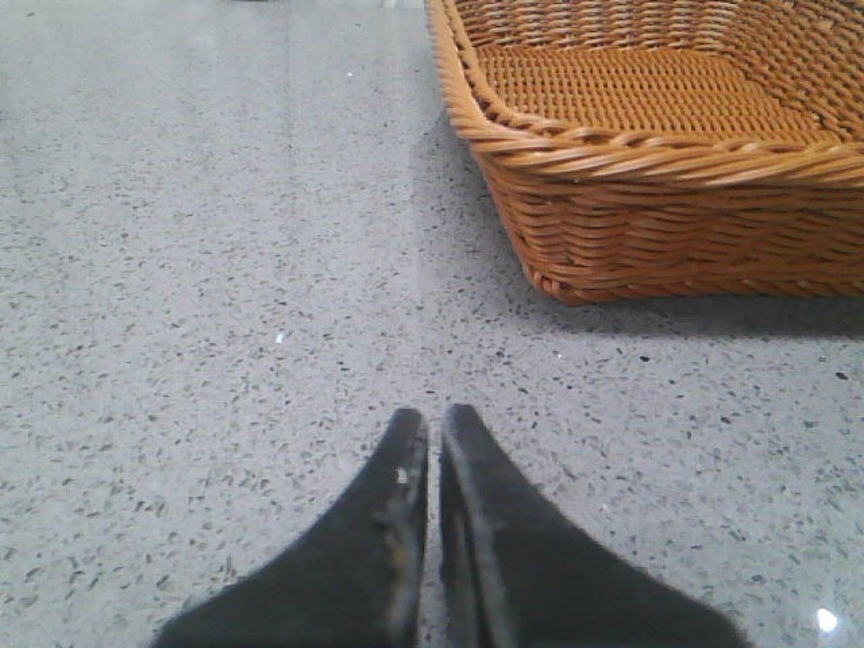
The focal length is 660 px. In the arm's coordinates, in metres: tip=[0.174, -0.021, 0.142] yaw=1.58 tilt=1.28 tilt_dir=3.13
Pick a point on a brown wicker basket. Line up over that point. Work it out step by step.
Brown wicker basket: at (667, 147)
Where the gripper would land: (415, 599)
Offset right in the picture ≈ 0.059 m
Offset up in the picture ≈ 0.086 m
Picture right, in the arm's axes = (cos(yaw), sin(yaw)) = (cos(1.58), sin(1.58)) = (-0.009, 1.000)
Picture up, in the arm's axes = (-sin(yaw), cos(yaw)) = (-1.000, -0.009)
Move = offset right * picture right + offset up * picture up = 0.059 * (-0.009, 1.000) + 0.086 * (-1.000, -0.009) = (-0.087, 0.058) m
Target = tip + move = (0.174, -0.021) + (-0.087, 0.058) = (0.087, 0.037) m
Length of the move = sqrt((-0.087)^2 + 0.058^2) = 0.105 m
Already lined up (within 0.02 m)? 0.105 >= 0.02, so no
